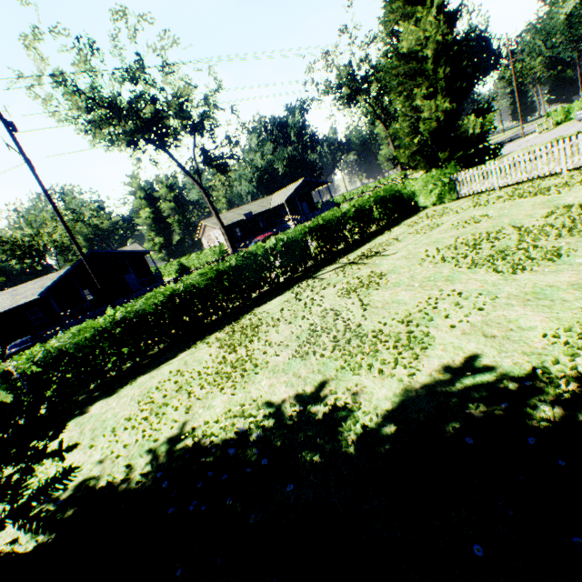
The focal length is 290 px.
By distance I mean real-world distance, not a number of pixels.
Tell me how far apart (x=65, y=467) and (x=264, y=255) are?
10.6 metres

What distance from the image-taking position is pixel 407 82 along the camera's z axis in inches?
750

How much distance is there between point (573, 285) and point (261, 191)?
64.7 metres

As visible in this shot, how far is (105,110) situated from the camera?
27.0 metres

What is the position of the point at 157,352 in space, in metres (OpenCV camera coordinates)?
(-4.99, 2.30, 10.90)

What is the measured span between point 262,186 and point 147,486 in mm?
65820

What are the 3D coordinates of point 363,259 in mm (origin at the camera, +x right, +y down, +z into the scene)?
(2972, -1290, 11961)

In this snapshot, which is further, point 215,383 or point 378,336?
point 215,383

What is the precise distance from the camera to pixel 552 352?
150 inches

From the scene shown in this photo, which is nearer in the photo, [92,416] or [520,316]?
[520,316]

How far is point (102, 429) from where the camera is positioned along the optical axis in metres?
6.74

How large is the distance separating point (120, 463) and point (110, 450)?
69 cm

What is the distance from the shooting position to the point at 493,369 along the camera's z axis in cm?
394

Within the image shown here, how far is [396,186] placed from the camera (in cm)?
1773

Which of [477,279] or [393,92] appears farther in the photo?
[393,92]

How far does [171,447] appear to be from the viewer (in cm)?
507

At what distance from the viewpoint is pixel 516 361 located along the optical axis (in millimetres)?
3910

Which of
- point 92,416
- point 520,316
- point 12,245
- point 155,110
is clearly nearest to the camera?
point 520,316

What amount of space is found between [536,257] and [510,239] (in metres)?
1.77

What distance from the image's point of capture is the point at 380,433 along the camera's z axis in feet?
12.1

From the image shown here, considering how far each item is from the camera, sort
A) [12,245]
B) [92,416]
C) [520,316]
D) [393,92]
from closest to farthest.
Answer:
1. [520,316]
2. [92,416]
3. [393,92]
4. [12,245]

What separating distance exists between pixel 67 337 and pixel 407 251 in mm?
11670

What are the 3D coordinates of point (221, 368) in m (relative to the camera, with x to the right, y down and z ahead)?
(-1.73, 1.93, 7.23)
